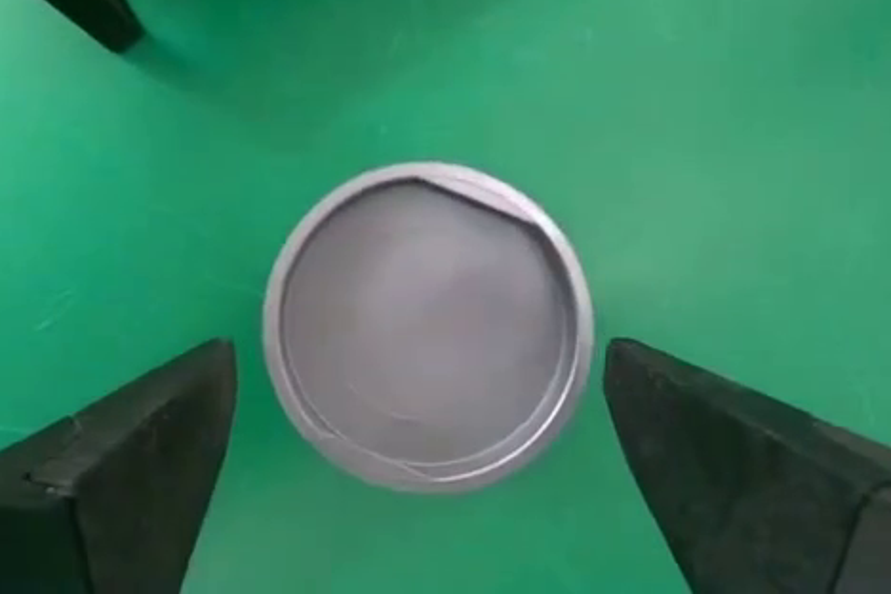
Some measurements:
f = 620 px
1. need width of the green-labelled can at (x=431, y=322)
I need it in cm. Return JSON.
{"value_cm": 6.3}
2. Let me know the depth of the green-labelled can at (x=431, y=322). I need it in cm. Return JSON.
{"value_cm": 12.3}
